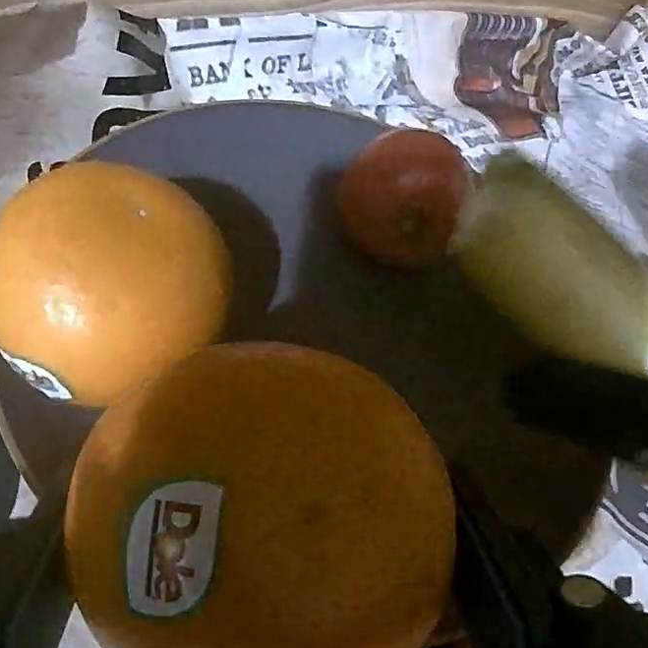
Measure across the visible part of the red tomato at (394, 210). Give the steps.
True size ≈ 4.5 cm
Opposite edges: (376, 260), (425, 130)
Apparent size = √((425 - 376)² + (260 - 130)²) = 139 px
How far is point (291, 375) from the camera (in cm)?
9.1
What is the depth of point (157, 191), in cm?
14.2
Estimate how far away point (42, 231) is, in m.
0.12
